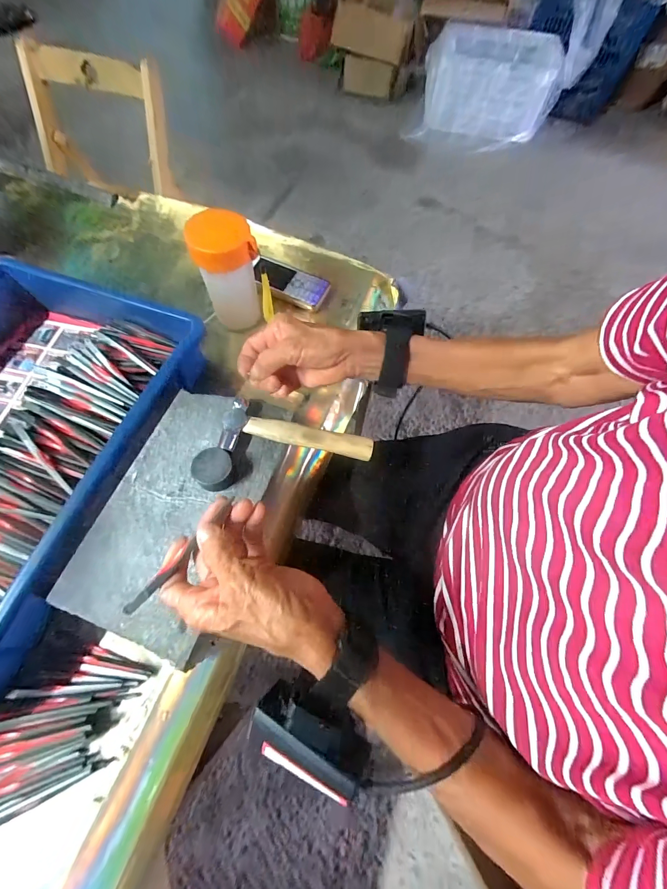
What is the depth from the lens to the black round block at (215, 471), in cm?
34.4
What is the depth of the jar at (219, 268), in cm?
43.8
